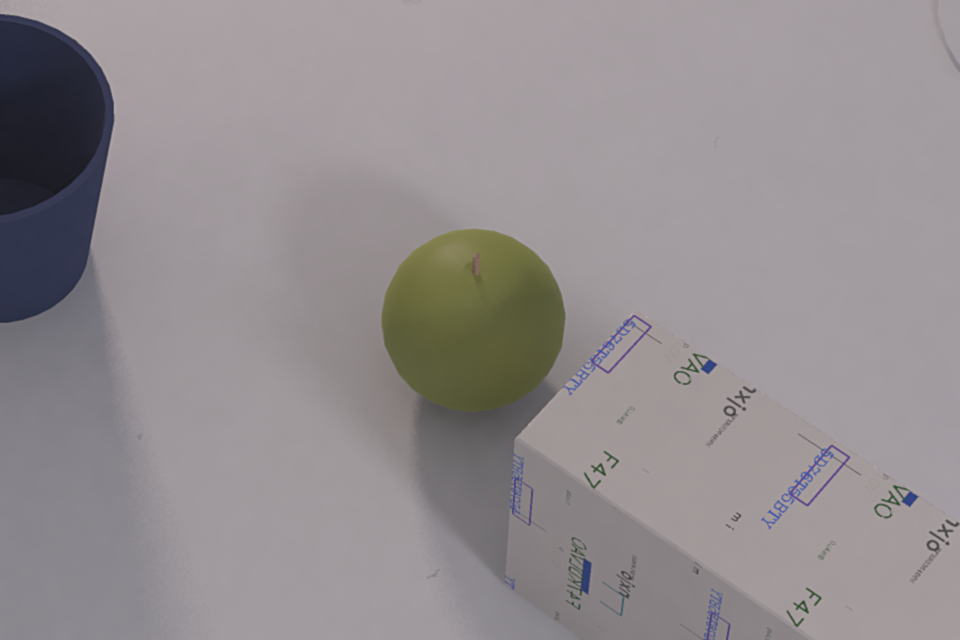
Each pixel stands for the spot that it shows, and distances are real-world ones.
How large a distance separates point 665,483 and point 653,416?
0.025 metres

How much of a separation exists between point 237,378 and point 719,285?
177 millimetres

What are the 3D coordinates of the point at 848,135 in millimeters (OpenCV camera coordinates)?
(136, -68, 1328)

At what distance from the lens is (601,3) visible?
135.9 centimetres

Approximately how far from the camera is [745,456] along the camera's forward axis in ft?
3.731

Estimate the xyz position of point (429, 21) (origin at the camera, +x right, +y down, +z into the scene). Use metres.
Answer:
(-0.019, -0.112, 1.352)

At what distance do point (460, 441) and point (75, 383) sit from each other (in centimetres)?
13.7

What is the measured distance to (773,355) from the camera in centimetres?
127.3

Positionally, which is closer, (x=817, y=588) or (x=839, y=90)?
(x=817, y=588)

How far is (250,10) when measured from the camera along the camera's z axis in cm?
135.3

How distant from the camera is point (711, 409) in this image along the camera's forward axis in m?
1.147

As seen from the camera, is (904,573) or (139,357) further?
(139,357)

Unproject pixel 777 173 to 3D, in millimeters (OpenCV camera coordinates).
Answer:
(109, -54, 1317)

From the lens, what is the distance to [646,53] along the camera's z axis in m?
1.347

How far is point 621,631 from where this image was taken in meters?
1.183

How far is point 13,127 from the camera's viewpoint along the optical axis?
4.206 ft

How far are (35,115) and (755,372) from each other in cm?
27.1

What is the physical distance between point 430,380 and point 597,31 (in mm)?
193

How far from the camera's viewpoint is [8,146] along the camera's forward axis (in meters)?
1.289

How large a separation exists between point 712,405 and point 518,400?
127mm
